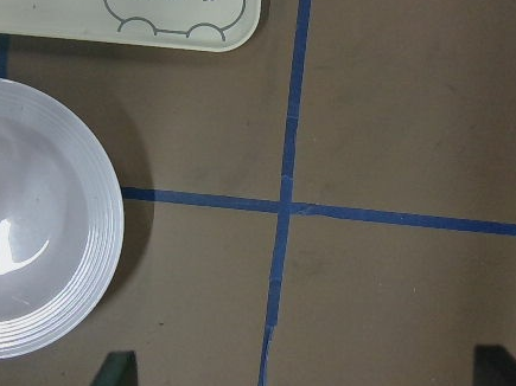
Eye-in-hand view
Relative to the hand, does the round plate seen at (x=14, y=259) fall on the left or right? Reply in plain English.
Relative to the gripper, the round plate seen at (x=14, y=259) is on the left.
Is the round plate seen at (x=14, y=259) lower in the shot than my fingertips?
No.
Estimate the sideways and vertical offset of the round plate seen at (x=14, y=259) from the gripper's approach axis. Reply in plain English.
Aligning the claw with the round plate seen at (x=14, y=259) in the gripper frame takes 21.8cm to the left and 5.7cm down.
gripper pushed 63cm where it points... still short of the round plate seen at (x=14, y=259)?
no
